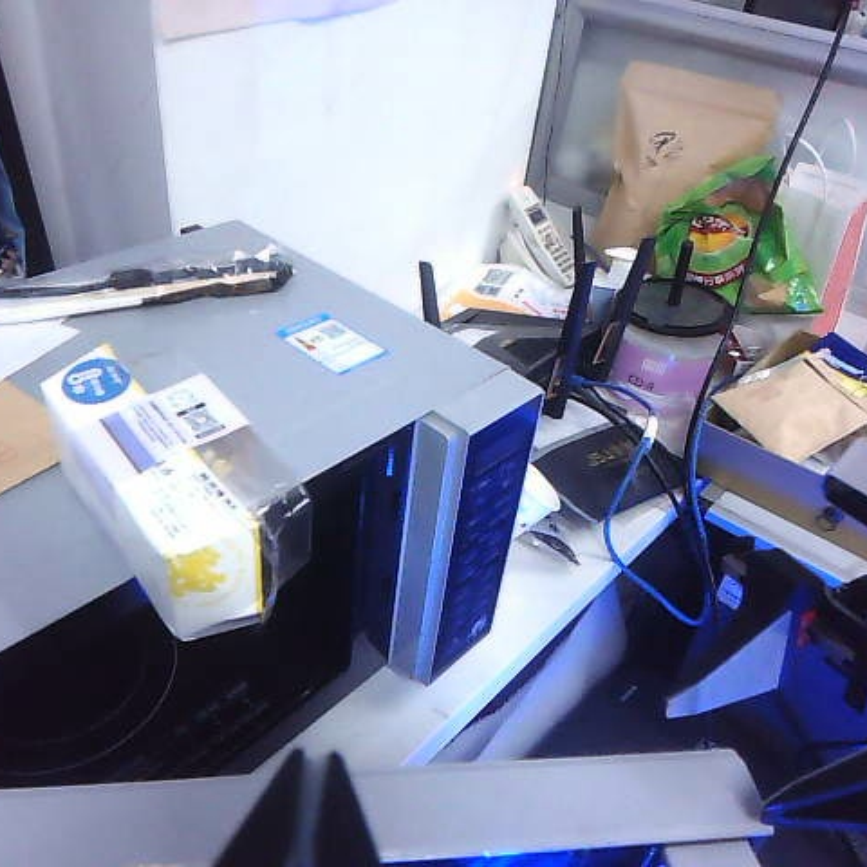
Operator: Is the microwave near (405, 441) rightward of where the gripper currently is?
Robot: Yes
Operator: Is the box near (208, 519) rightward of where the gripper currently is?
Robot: No
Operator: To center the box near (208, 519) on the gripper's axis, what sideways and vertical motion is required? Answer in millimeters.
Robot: Left by 65mm and down by 103mm
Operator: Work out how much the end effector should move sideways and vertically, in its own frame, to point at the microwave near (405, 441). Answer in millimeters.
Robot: Right by 12mm and down by 160mm
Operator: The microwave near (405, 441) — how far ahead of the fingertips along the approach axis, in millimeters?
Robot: Roughly 359mm
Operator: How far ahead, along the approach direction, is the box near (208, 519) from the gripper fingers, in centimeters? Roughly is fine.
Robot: Roughly 20cm
